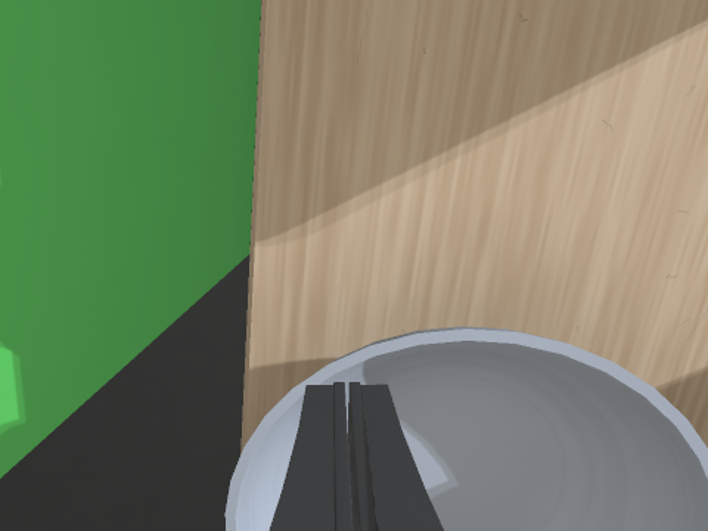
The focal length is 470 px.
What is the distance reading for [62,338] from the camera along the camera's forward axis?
333 mm

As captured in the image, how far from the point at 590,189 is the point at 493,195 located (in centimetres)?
2.7

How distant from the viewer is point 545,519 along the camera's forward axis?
162 millimetres

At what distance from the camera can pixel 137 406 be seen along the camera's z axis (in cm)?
94.2

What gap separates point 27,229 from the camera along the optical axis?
28.5cm

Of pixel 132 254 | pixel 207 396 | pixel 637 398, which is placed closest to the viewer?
pixel 637 398

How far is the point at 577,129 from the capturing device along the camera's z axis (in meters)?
0.132

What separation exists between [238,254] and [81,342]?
41.4 centimetres

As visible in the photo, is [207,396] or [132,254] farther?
[207,396]

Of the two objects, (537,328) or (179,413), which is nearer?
(537,328)

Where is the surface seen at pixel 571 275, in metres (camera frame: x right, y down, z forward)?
(0.065, 0.003, 0.143)

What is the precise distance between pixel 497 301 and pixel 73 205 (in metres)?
0.310

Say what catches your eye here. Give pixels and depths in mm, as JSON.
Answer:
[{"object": "bowl", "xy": [511, 438], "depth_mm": 155}]

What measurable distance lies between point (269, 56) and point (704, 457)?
15.3cm

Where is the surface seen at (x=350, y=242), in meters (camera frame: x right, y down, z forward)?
(-0.001, -0.007, 0.145)

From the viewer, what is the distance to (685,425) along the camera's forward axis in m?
0.115

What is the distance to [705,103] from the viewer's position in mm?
128

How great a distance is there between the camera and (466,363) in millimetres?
144
